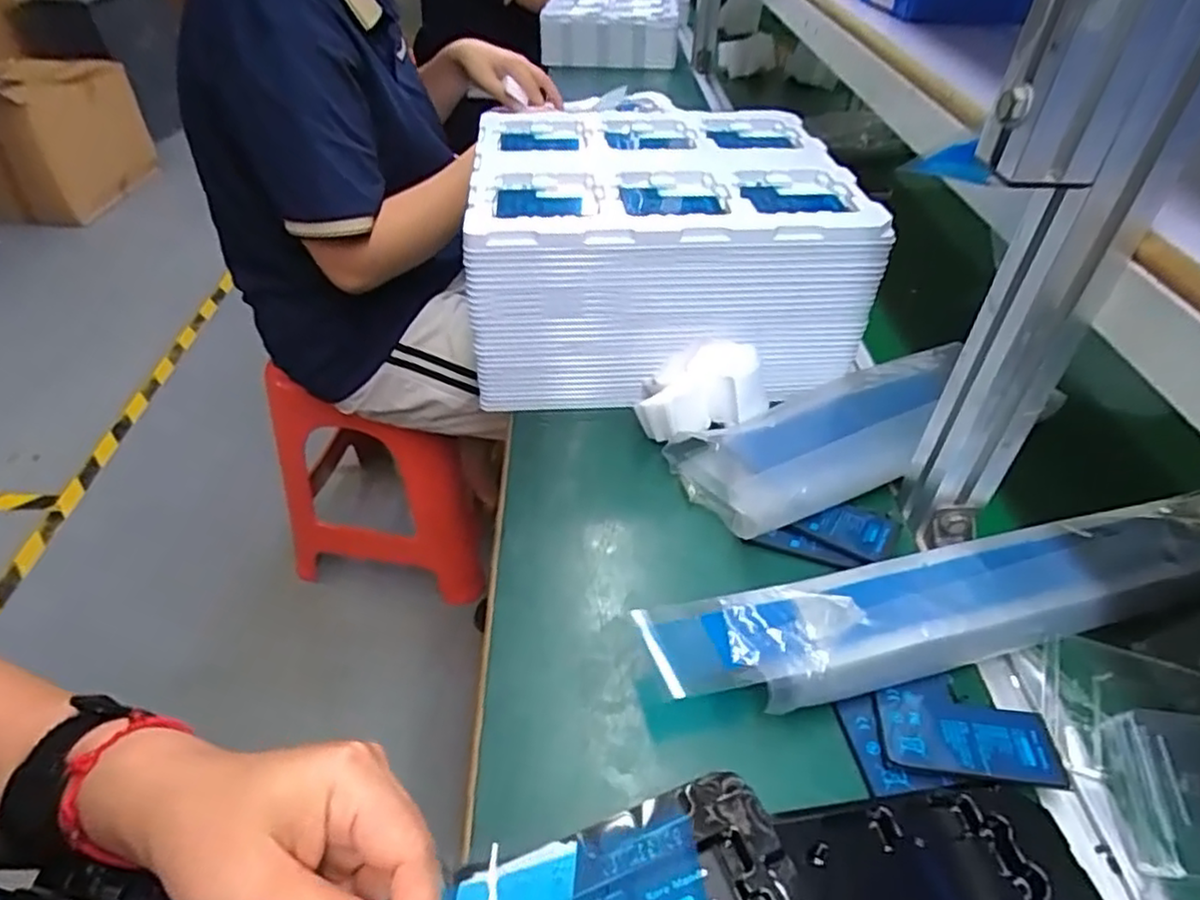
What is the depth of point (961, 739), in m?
0.36
